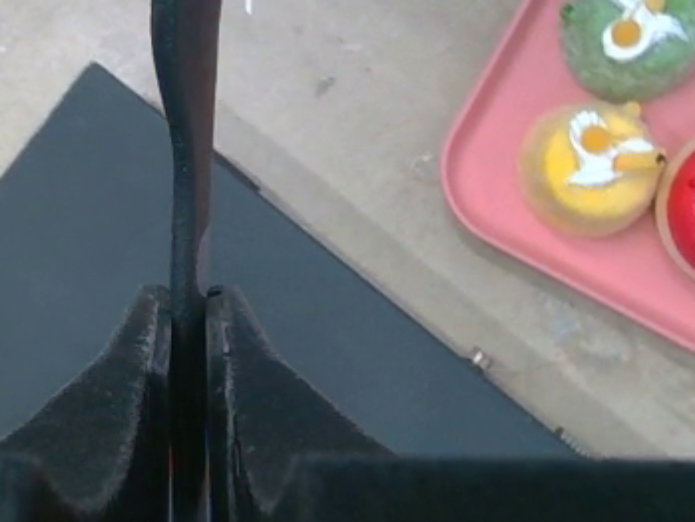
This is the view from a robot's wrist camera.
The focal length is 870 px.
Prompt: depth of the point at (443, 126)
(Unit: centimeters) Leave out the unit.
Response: 39

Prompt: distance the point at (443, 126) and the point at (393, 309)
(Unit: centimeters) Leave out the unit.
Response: 9

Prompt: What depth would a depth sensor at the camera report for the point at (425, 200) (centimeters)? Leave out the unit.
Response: 39

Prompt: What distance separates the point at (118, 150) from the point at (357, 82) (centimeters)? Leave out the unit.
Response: 11

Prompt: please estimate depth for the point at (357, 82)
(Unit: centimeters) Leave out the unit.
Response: 39

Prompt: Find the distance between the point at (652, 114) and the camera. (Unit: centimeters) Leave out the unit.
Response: 38

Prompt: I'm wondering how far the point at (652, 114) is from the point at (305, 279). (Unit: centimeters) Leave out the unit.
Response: 16

